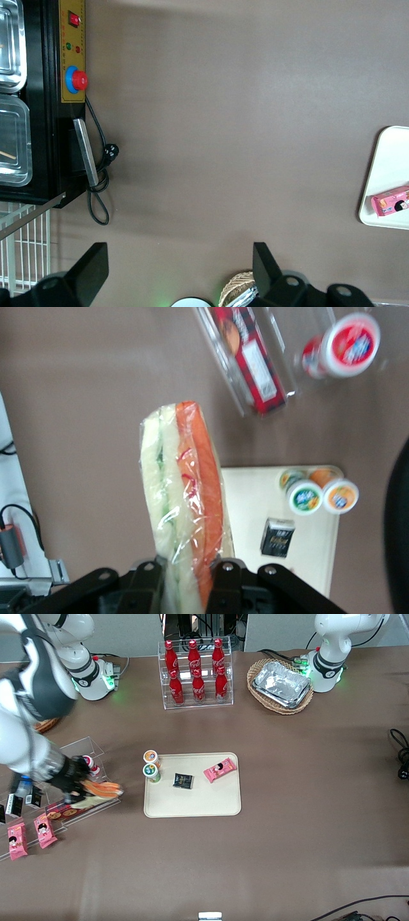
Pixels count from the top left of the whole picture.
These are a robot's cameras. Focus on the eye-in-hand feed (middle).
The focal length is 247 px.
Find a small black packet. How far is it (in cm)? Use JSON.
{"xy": [278, 538], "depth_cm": 48.7}
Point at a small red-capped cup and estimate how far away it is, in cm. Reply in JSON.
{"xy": [342, 347], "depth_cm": 25.8}
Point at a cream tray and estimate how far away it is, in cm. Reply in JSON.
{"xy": [248, 518], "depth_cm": 50.8}
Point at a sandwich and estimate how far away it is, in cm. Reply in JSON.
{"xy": [183, 498], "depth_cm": 14.1}
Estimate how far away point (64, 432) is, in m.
0.473
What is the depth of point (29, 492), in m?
0.515
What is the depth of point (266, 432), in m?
0.457
